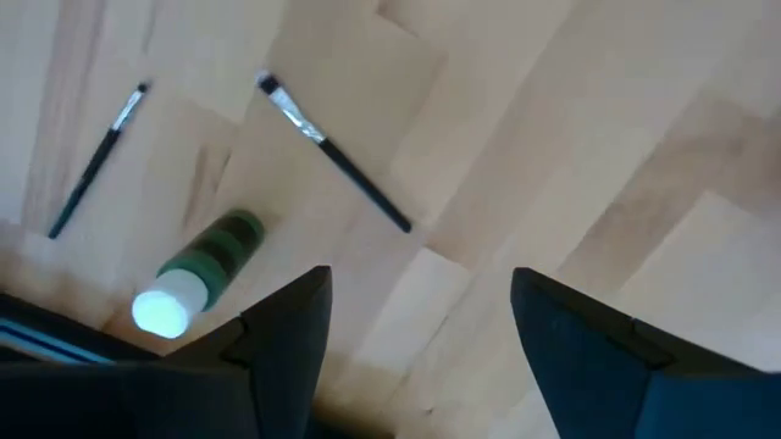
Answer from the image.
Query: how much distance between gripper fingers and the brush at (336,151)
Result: 16.0 centimetres
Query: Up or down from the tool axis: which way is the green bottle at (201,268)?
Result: Down
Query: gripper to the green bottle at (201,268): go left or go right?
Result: Left
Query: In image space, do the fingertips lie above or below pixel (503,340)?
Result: Above
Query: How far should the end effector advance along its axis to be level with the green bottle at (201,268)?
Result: 8.8 centimetres
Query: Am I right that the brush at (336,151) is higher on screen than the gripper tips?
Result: Yes
